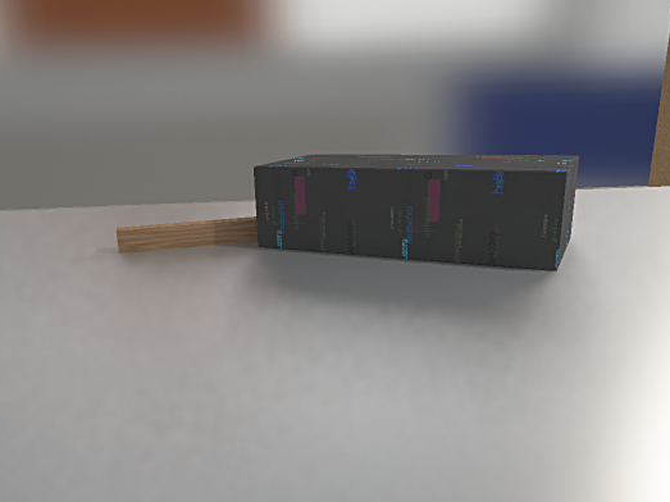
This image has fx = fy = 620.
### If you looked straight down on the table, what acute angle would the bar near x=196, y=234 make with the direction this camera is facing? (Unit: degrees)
73

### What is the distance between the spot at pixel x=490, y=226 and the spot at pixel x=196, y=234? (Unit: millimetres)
230

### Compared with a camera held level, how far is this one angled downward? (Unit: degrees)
13

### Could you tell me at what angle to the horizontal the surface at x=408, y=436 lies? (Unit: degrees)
0

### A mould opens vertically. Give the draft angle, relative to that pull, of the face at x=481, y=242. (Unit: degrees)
0

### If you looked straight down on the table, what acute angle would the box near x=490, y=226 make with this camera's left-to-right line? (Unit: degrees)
24

